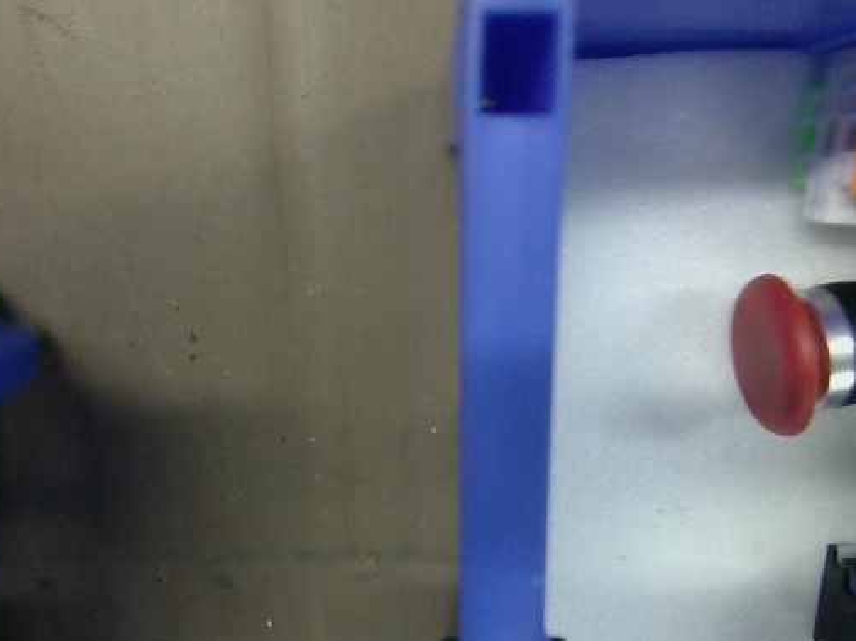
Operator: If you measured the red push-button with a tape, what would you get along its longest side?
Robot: Approx. 45 mm.
